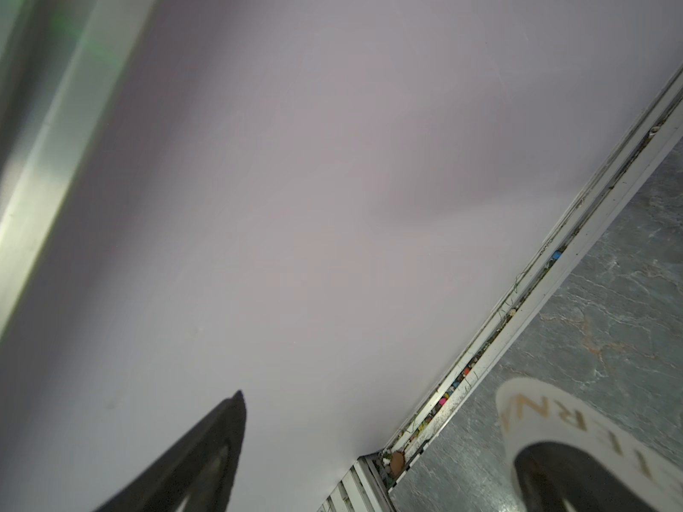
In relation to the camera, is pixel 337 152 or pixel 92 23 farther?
pixel 337 152

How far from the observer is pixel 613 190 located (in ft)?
0.987

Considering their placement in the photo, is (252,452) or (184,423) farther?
(252,452)

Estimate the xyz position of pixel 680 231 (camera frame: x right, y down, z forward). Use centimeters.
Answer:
(30.9, -2.1, 23.4)

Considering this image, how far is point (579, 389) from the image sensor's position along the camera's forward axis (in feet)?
0.848

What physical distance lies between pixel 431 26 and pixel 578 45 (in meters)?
0.143

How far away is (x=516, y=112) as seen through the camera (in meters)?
0.203

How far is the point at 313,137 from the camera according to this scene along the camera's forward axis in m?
0.149

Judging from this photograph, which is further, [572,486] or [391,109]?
[391,109]

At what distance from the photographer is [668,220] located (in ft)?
0.793

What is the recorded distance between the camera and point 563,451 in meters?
0.068

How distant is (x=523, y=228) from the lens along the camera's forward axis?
296 mm

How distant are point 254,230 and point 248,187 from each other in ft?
0.077

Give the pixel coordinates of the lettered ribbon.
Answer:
[529,412]

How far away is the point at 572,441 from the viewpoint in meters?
0.240

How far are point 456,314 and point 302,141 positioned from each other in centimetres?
26.2

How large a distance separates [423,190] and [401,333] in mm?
149

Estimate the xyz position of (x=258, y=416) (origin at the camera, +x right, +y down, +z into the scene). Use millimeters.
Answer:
(-69, 128, 254)
